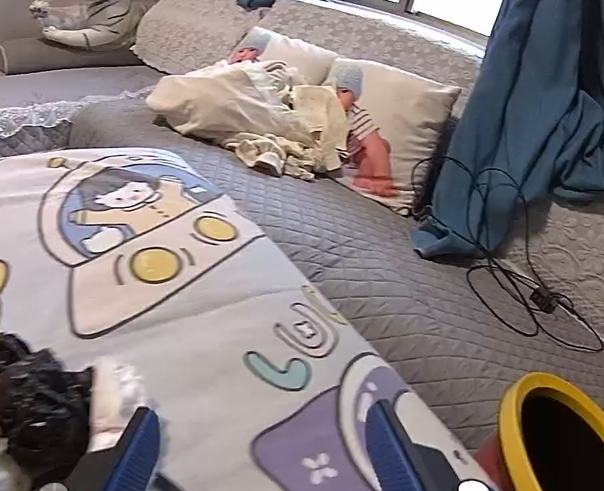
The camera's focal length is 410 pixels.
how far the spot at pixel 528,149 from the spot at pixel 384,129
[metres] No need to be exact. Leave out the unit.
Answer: 0.37
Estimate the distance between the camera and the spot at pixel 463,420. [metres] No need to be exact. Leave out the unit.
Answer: 0.50
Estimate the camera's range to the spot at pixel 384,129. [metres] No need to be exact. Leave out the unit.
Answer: 1.01
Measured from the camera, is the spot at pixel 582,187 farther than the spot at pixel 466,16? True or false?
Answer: false
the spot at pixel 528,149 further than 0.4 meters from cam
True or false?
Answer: true
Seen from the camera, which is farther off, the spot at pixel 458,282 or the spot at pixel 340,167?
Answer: spot at pixel 340,167
